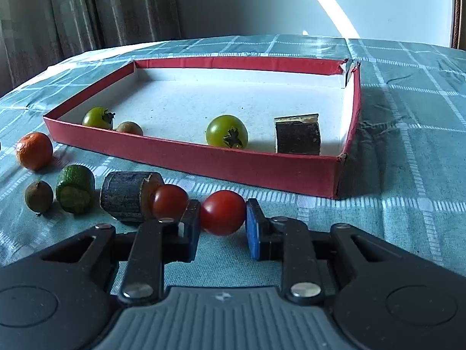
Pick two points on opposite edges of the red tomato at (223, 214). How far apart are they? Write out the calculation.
Physical size ≈ 2.1 cm
Opposite edges: (223, 190), (223, 235)
Apparent size = 235 - 190 = 45 px
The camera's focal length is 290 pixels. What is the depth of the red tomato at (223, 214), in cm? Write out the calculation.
Depth = focal length · physical size / apparent size = 290 · 2.1 / 45 = 13.5 cm
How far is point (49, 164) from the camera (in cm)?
26.5
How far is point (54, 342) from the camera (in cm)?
3.5
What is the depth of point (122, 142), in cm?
23.6
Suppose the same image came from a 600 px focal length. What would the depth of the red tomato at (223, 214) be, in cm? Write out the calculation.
Depth = focal length · physical size / apparent size = 600 · 2.1 / 45 = 28.0 cm
